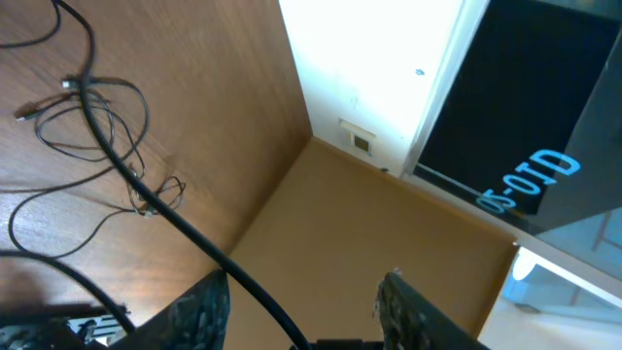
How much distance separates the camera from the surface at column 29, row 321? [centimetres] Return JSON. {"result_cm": 51.8}
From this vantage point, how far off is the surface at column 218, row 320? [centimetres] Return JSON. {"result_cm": 8.0}
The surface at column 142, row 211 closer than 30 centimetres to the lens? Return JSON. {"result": false}
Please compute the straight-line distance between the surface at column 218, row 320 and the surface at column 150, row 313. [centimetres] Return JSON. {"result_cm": 93.4}
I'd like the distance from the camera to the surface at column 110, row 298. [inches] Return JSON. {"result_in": 26.6}
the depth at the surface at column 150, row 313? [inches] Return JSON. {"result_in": 33.3}
